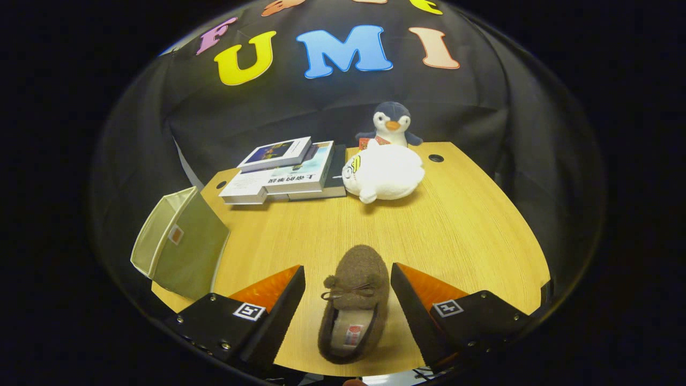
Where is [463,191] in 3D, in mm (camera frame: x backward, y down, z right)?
(-387, -26, 301)

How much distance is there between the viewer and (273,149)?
54.5 centimetres

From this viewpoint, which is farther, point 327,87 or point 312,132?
point 312,132

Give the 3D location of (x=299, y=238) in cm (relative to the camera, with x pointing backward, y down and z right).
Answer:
(-36.5, 9.6, -10.6)

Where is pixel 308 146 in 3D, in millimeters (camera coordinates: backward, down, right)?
(-549, -202, -131)

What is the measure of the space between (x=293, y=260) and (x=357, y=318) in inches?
7.22

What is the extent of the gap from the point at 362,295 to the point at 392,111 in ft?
1.49

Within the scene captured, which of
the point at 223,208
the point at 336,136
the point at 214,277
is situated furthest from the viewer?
the point at 336,136

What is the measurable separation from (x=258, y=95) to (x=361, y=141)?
0.55 metres

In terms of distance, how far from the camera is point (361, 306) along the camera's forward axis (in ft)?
0.66

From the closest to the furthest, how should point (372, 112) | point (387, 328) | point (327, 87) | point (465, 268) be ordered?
1. point (387, 328)
2. point (465, 268)
3. point (327, 87)
4. point (372, 112)

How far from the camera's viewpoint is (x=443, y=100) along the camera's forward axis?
0.52 metres

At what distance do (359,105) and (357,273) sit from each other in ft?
2.24

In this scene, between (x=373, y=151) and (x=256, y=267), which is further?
(x=373, y=151)

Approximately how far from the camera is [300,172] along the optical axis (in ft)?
1.46

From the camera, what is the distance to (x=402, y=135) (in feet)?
1.42

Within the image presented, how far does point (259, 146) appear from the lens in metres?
0.74

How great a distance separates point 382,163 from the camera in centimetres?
36.6

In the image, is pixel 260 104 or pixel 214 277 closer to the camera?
pixel 214 277

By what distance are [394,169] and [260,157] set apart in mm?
429

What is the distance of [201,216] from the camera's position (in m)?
0.30

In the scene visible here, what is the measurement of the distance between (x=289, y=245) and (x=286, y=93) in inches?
26.43

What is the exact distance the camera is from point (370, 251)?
0.26m
